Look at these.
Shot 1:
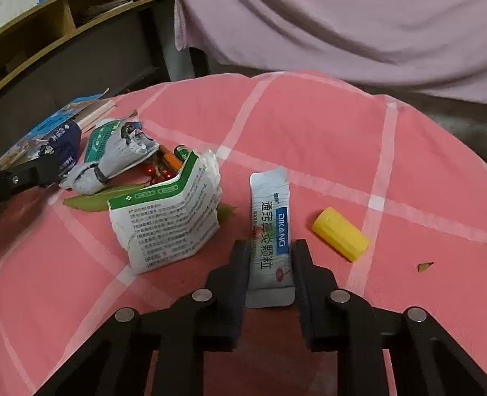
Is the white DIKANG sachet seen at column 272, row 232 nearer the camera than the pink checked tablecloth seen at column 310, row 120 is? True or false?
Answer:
True
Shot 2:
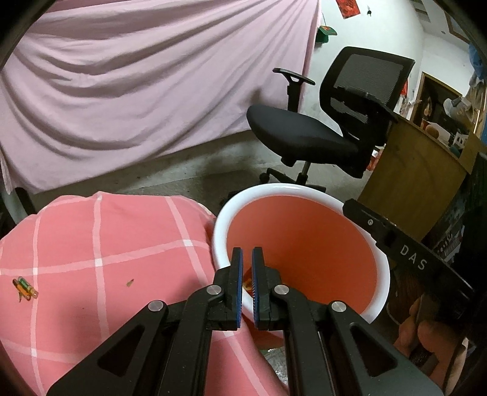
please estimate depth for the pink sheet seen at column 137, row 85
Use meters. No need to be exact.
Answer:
0.60 m
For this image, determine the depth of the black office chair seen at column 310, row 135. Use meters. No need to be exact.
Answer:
0.54 m
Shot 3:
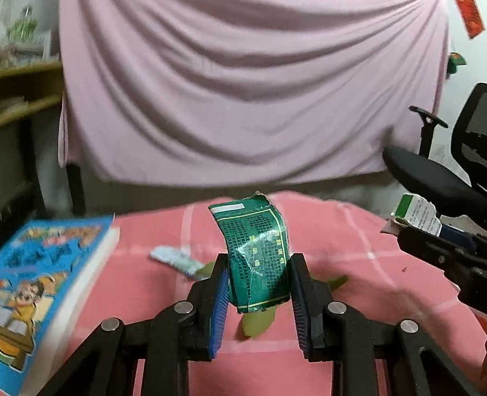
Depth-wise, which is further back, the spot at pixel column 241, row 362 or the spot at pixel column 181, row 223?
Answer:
The spot at pixel column 181, row 223
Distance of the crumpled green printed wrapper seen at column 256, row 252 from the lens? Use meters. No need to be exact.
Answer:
0.11 m
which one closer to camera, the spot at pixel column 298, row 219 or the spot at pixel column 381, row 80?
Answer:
The spot at pixel column 298, row 219
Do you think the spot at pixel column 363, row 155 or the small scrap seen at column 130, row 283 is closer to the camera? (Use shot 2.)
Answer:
The small scrap seen at column 130, row 283
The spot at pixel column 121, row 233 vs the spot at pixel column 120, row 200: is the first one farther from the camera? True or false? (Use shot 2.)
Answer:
False
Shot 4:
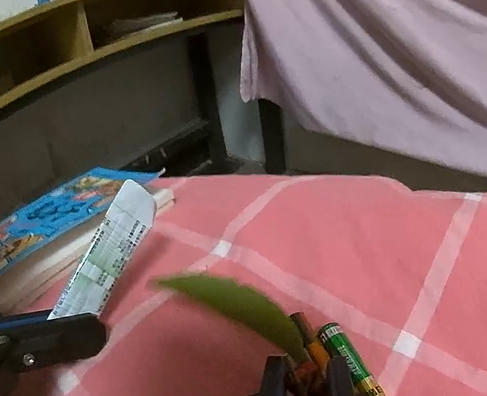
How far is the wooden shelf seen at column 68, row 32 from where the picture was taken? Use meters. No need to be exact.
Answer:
0.65 m
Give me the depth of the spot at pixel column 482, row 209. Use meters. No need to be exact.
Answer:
0.16 m
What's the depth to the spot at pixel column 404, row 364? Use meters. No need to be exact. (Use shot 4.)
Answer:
0.12 m
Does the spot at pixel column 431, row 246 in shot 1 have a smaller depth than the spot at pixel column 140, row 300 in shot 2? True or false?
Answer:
True
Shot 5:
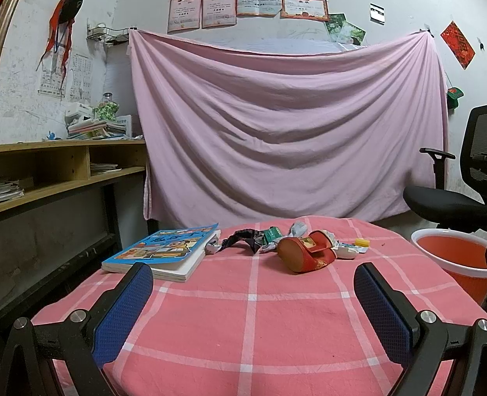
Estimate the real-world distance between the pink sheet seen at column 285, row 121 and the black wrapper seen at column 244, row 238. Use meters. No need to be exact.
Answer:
0.90 m
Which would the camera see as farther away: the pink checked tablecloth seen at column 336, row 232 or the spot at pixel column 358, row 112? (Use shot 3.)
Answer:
The spot at pixel column 358, row 112
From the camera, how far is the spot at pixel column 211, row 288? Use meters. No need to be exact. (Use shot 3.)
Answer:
0.09 m
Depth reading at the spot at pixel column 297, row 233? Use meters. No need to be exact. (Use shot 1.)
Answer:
0.13 m
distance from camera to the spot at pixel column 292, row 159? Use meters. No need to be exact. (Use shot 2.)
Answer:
0.52 m
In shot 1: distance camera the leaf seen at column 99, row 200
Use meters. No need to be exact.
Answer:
0.15 m
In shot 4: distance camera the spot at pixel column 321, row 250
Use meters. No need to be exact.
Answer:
0.17 m
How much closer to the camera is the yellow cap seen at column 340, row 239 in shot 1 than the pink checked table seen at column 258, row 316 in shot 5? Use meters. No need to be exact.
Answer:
0.11 m
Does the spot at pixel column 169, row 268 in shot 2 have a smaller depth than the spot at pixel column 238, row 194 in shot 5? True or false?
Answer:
True
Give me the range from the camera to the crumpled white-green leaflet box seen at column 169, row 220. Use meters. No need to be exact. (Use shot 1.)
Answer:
0.13 m
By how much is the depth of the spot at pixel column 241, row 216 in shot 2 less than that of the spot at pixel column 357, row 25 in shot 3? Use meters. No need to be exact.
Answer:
0.49 m
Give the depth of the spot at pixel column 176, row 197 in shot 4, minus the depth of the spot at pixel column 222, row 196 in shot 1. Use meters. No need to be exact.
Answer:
0.11 m
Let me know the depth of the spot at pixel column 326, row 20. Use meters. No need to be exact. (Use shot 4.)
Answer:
0.81 m
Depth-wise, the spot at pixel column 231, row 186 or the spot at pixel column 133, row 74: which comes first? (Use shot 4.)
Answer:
The spot at pixel column 231, row 186
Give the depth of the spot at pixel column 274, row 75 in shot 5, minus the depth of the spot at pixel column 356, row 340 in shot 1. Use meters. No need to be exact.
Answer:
1.04 m
